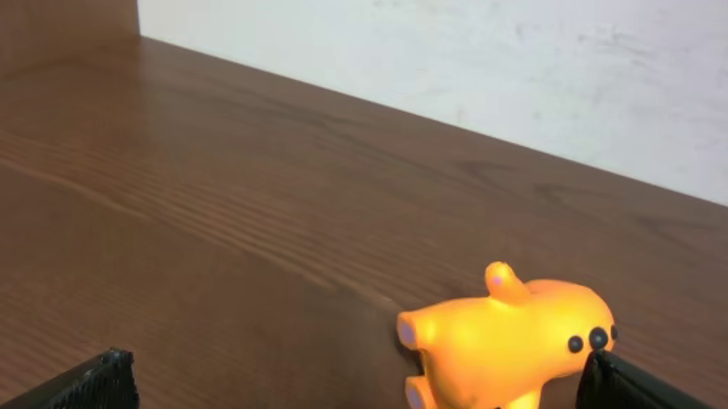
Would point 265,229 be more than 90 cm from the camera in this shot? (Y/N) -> N
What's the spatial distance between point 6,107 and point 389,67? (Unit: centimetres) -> ~43.4 cm
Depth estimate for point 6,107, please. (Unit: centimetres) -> ~46.9 cm
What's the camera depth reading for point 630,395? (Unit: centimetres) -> ~7.9 cm
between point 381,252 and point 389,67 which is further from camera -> point 389,67
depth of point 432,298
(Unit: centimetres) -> ~35.1 cm
